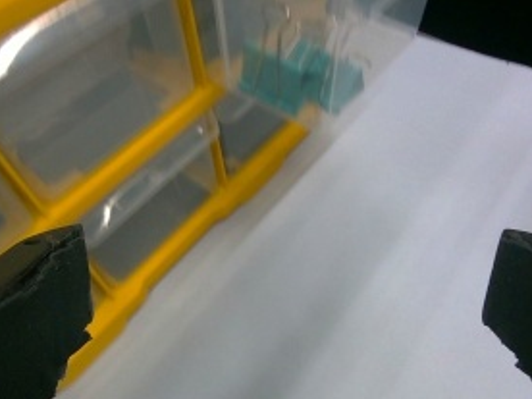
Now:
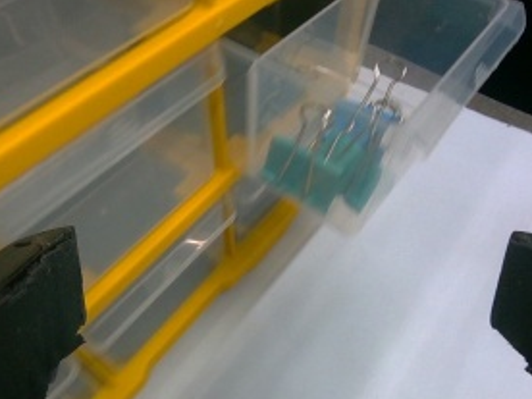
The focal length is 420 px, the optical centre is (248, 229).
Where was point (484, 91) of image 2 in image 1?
hidden
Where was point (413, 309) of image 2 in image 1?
[403, 233]
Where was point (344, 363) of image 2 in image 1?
[333, 281]
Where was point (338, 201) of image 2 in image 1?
[305, 100]
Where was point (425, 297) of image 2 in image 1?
[415, 222]
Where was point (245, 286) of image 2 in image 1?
[240, 217]
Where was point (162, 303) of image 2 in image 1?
[156, 223]
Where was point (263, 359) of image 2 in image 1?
[255, 280]
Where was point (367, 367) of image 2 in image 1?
[355, 284]
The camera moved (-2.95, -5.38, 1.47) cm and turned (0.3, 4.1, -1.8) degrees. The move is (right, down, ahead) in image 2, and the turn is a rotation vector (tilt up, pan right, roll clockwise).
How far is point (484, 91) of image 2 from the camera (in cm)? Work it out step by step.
Match in image 1: hidden, so can't triangulate
Depth ≈ 122.4 cm
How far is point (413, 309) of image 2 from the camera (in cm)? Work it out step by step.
Match in image 1: (403, 233)
Lens distortion: small
With the camera's turn undone = (403, 233) rotated by (-0.3, -4.1, 1.8) degrees = (369, 239)
Disparity in y = 239 - 309 = -70 px
Pixels from centre = 239 - 229 = 10 px
Depth = (focal length · move down - pixels from centre · move ahead) / disparity = (420 · (-5.38) - 10 · 1.47) / (-70) = (-2259.6 - 14.7) / (-70) = -2274.3 / (-70) = 32.5 cm
